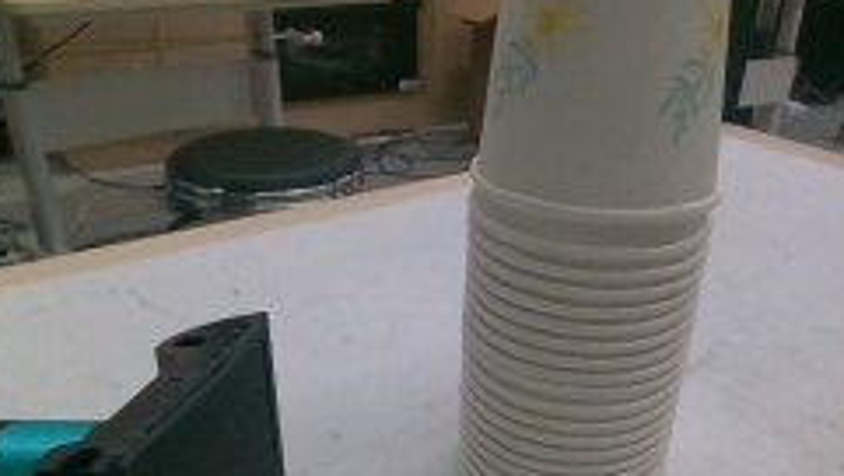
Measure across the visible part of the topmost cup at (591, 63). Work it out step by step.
True span: about 5.6 cm
Opposite edges: (496, 57), (719, 73)
Apparent span = sqrt((719 - 496)^2 + (73 - 57)^2) = 224 px
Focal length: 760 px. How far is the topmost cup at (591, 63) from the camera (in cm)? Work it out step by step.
Depth = focal length * true span / apparent span = 760 * 5.6 / 224 = 19.0 cm
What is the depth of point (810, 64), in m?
3.734
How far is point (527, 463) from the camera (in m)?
0.232
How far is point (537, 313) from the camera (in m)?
0.207
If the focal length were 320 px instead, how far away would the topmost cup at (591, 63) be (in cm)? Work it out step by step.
Depth = focal length * true span / apparent span = 320 * 5.6 / 224 = 8.0 cm
